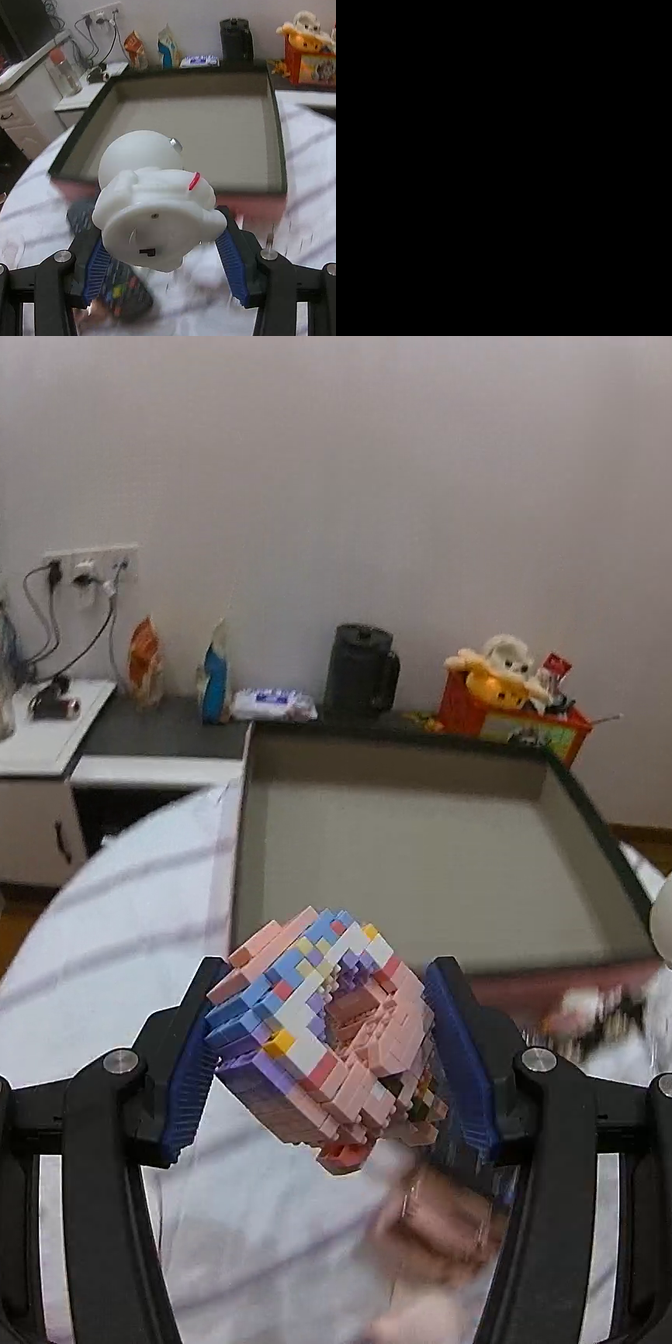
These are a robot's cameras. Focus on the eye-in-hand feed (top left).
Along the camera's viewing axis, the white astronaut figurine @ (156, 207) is 8.1 centimeters out.
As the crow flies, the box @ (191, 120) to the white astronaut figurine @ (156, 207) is 28.8 centimeters.
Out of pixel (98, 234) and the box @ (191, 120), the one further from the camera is the box @ (191, 120).
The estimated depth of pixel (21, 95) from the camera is 87.1 centimeters.
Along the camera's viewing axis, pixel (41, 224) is 29.3 centimeters out.
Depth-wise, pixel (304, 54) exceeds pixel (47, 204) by 39.9 centimeters.
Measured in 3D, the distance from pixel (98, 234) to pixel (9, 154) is 209.6 centimeters.
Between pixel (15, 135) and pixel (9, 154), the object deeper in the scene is pixel (9, 154).
